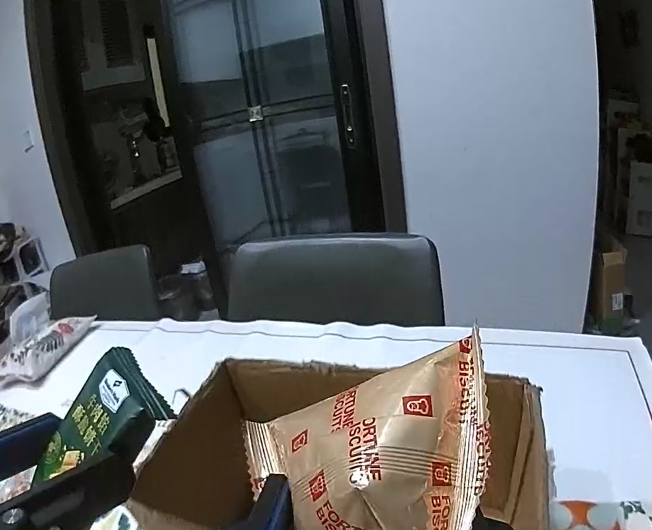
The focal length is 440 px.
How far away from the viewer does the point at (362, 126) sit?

The range from the camera to the point at (362, 126) is 137.9 centimeters.

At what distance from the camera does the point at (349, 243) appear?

In camera coordinates, the point at (349, 243) has a depth of 70.8 centimeters.

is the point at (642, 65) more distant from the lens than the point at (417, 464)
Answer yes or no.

yes

